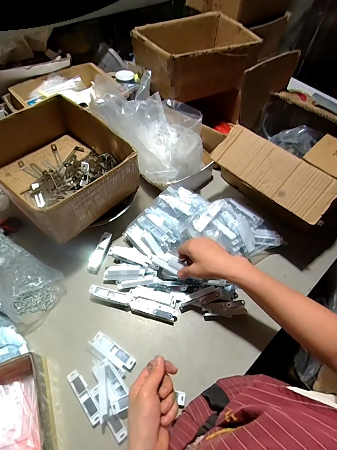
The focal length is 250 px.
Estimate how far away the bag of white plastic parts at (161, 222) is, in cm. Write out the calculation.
Opposite edges: (193, 192), (144, 253)
True size ~ 20.0 cm
Size in the image = sqrt((193 - 144)**2 + (253 - 192)**2) = 78 px
Distance = focal length * true size / size in the image = 250 * 20.0 / 78 = 64.1 cm
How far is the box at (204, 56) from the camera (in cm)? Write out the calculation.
Opposite edges: (137, 64), (262, 39)
True size ~ 39.0 cm
Size in the image = sqrt((262 - 137)**2 + (64 - 39)**2) = 127 px
Distance = focal length * true size / size in the image = 250 * 39.0 / 127 = 76.8 cm
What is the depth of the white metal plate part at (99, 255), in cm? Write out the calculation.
Opposite edges: (108, 232), (90, 273)
True size ~ 10.9 cm
Size in the image = sqrt((108 - 90)**2 + (273 - 232)**2) = 45 px
Distance = focal length * true size / size in the image = 250 * 10.9 / 45 = 60.6 cm
